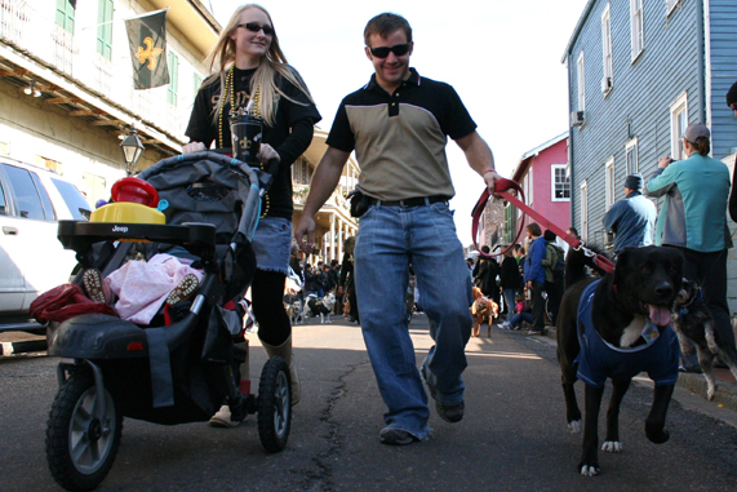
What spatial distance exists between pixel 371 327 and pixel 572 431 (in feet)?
4.01

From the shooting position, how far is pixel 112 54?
827 inches

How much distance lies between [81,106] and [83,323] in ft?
55.2

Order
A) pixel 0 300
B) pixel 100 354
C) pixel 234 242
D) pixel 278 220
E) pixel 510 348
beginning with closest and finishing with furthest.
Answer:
pixel 100 354, pixel 234 242, pixel 278 220, pixel 0 300, pixel 510 348

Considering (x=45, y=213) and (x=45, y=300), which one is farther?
(x=45, y=213)

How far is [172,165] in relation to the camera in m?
3.86

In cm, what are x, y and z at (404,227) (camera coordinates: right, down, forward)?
(18, -9, 399)

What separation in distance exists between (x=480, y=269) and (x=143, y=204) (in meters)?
14.6

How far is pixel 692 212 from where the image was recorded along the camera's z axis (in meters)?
6.08

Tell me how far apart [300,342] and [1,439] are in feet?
23.5

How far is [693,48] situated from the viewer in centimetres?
1520

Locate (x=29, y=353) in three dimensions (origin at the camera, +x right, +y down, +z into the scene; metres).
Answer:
(-3.70, 1.17, 8.93)

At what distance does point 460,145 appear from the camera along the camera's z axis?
4.29 metres

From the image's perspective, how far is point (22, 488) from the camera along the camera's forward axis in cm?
304

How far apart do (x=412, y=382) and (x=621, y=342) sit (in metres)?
1.09

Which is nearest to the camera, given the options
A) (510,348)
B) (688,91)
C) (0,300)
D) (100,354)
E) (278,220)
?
(100,354)

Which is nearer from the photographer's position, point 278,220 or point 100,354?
point 100,354

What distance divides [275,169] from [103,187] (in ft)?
59.9

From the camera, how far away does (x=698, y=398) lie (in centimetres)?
567

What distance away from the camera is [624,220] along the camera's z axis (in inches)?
286

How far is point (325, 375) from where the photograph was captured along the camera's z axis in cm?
680

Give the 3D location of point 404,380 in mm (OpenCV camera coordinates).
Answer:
(181, 668, 3981)

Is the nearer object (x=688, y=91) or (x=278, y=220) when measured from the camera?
(x=278, y=220)
